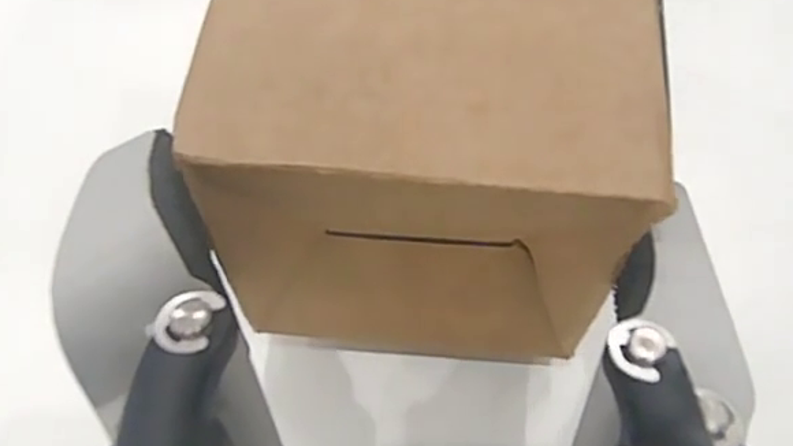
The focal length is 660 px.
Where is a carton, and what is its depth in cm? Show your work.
Position in the image: (428, 29)
Edges: (185, 84), (671, 119)
Apparent size = sqrt((671 - 185)^2 + (119 - 84)^2) = 487 px
Physical size ≈ 7.6 cm
Depth = focal length * physical size / apparent size = 660 * 7.6 / 487 = 10.3 cm
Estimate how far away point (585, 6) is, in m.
0.115
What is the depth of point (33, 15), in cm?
24.6
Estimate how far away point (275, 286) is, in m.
0.131
